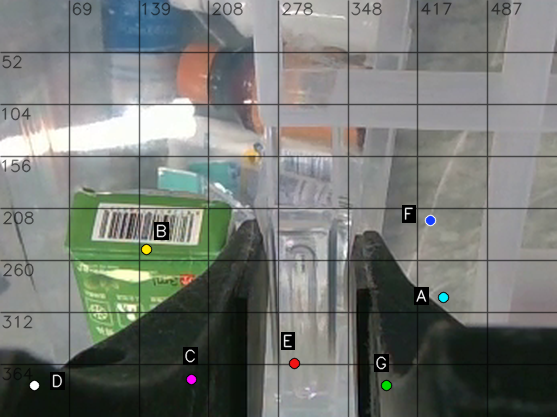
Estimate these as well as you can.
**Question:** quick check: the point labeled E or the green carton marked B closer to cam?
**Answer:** green carton marked B

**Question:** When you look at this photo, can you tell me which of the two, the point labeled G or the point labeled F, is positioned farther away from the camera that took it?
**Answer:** point labeled F

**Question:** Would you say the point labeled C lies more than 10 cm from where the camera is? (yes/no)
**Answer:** No.

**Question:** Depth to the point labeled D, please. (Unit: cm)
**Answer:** 4.3

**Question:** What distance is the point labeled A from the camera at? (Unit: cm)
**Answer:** 34.3

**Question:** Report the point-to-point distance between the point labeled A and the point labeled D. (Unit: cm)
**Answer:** 32.1

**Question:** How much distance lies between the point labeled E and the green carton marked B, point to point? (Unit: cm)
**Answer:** 4.9

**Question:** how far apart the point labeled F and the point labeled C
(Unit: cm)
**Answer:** 27.0

